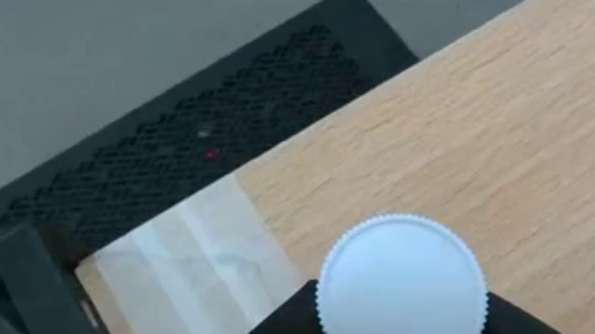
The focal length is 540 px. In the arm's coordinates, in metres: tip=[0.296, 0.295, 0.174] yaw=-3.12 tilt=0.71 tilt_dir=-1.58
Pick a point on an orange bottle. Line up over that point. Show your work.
Orange bottle: at (401, 301)
Spot straight below the gripper: (387, 305)
Offset right in the picture ~ -0.001 m
Offset up in the picture ~ -0.004 m
Picture right, in the arm's axes = (cos(yaw), sin(yaw)) = (cos(-3.12), sin(-3.12)) = (-1.000, -0.022)
Picture up, in the arm's axes = (-sin(yaw), cos(yaw)) = (0.022, -1.000)
Move = offset right * picture right + offset up * picture up = -0.001 * (-1.000, -0.022) + (-0.004) * (0.022, -1.000) = (0.001, 0.004) m
Target = tip + move = (0.296, 0.295) + (0.001, 0.004) = (0.297, 0.299) m
Distance to move = sqrt(0.001**2 + 0.004**2) = 0.004 m
Lined up to begin with (within 0.02 m)? 0.004 < 0.02, so yes
